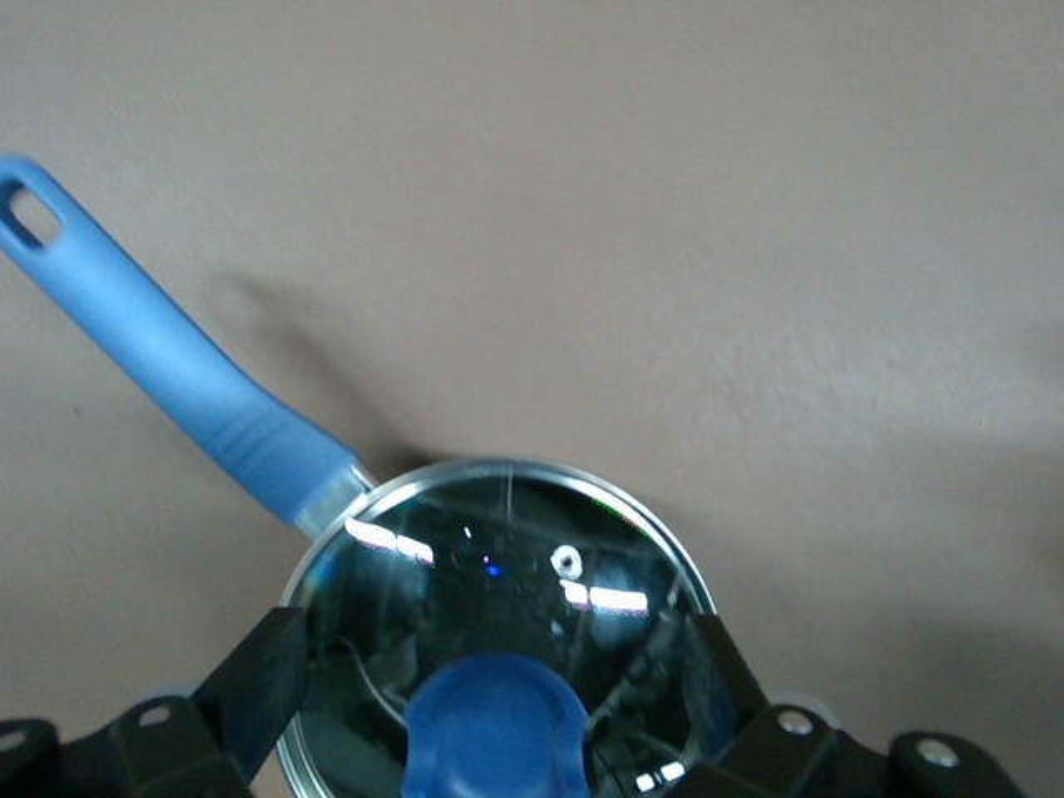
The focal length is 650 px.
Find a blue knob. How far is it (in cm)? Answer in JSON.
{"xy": [494, 732], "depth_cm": 18.9}
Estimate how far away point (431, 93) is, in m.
0.32
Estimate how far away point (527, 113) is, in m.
0.32
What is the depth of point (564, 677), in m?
0.23
